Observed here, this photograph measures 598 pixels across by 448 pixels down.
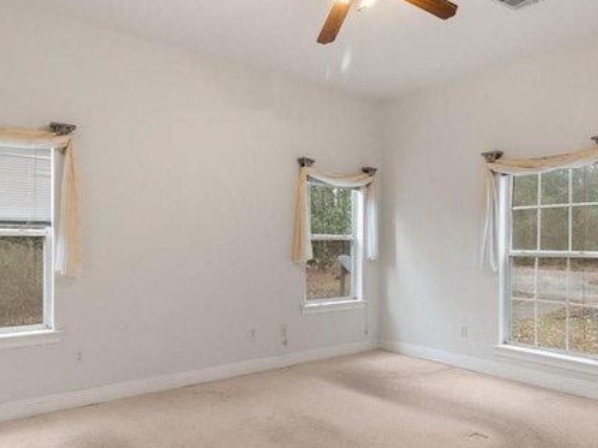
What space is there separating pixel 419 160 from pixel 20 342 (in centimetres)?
430

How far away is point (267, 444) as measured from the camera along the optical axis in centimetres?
312

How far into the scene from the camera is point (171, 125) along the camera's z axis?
4.45m

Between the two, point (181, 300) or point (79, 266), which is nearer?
point (79, 266)

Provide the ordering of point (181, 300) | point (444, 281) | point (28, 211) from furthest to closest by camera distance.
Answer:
1. point (444, 281)
2. point (181, 300)
3. point (28, 211)

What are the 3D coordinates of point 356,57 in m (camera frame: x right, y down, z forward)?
(0.53, -1.53, 4.73)

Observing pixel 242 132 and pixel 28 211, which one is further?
pixel 242 132

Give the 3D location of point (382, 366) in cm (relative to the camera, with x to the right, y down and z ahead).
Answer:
(87, 149, 514)

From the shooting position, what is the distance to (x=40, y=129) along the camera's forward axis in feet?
12.4

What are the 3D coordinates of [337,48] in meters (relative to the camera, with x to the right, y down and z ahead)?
(0.34, -1.55, 4.54)

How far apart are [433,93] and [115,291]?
3.87m

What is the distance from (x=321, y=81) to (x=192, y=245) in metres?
2.26

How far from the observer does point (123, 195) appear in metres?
4.15

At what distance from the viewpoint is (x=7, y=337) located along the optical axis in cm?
354

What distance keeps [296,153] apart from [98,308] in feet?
8.27

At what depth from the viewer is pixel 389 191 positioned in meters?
6.01

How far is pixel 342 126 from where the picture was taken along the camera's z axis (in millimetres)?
5778

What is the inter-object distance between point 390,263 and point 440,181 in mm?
1140

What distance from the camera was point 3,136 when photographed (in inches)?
138

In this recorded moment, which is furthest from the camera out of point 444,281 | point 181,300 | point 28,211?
point 444,281

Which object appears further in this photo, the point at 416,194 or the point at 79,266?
the point at 416,194

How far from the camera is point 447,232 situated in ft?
17.7

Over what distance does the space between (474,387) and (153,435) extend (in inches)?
111
